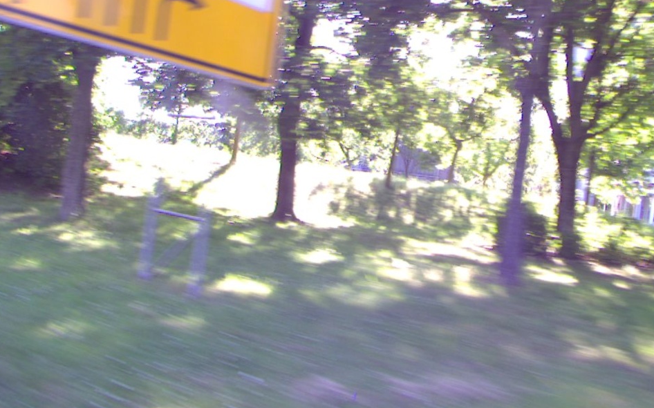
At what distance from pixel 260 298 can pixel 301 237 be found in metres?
6.80

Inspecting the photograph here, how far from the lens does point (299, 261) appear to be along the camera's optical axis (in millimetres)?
10091

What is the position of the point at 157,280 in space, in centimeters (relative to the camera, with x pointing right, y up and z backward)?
(-188, -83, -793)

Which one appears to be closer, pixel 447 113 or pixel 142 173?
pixel 142 173

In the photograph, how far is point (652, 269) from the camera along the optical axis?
1488cm

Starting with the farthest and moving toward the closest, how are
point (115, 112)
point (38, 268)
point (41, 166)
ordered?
point (115, 112)
point (41, 166)
point (38, 268)

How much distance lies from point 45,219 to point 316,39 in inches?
452

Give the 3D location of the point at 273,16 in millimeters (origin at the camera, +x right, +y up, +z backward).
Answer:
(-539, 1880, -7186)

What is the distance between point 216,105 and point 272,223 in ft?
16.6

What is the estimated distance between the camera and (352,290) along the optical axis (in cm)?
779

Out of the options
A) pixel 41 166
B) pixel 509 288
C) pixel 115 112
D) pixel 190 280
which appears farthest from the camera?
pixel 115 112

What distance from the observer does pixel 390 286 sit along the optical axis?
867cm

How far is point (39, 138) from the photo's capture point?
15.3m

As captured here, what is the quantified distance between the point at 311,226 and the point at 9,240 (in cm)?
917

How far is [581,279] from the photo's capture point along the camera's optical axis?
12.3 m

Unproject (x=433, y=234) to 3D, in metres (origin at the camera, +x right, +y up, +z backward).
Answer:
(3.13, -0.85, -19.72)

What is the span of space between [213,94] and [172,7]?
7.53 meters

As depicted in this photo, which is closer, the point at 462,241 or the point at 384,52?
the point at 384,52

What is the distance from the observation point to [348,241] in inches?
577

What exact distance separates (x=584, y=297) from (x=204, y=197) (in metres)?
12.3

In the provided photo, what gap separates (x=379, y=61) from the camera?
37.8 ft

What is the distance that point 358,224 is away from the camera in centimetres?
2006

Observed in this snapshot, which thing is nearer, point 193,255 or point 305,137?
point 193,255
